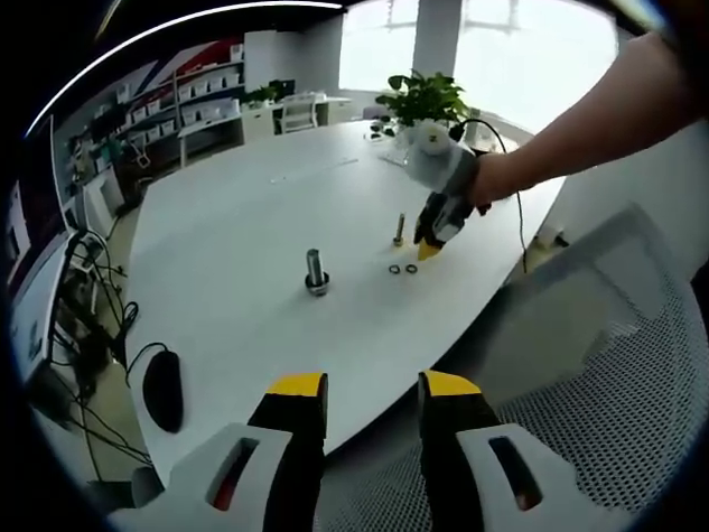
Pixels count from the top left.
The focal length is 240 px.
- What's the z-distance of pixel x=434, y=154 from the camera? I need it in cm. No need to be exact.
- Roughly 22 cm from the viewpoint.
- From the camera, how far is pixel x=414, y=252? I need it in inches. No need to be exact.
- About 16 in.
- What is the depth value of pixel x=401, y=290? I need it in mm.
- Looks like 343 mm.
